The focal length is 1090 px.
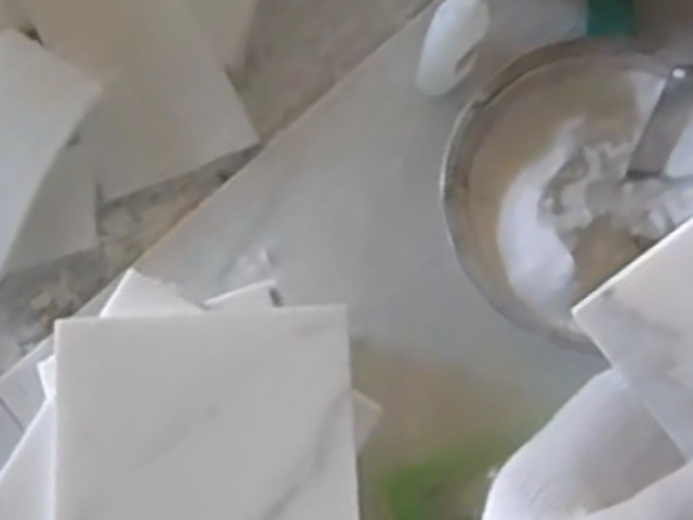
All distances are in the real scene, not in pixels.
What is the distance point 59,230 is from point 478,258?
21.4cm

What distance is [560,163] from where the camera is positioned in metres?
0.52

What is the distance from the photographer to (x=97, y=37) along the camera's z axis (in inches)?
21.97

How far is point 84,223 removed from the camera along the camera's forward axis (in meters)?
0.56

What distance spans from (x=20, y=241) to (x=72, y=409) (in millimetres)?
209

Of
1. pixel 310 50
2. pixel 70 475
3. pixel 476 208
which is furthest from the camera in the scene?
pixel 310 50

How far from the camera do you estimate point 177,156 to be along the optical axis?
565mm

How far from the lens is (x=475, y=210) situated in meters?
0.52

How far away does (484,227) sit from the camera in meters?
0.52

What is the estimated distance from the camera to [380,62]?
22.43 inches

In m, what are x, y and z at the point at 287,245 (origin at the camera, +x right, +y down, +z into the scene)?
(-0.030, -0.008, 0.554)

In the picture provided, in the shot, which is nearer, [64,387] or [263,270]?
[64,387]

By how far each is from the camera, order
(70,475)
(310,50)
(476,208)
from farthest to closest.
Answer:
(310,50) > (476,208) > (70,475)

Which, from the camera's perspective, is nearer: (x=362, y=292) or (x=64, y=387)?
(x=64, y=387)

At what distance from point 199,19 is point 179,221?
0.347 ft

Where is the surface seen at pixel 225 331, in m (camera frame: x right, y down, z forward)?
(-0.042, 0.024, 0.374)

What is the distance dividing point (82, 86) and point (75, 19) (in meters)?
0.04

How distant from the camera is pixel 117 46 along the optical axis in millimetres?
559

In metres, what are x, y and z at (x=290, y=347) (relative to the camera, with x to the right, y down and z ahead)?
(-0.019, 0.030, 0.371)

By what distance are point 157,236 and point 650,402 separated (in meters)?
0.30

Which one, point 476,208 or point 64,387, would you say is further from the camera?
point 476,208

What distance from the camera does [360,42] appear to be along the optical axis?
579 mm

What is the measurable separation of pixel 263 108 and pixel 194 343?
0.23 m
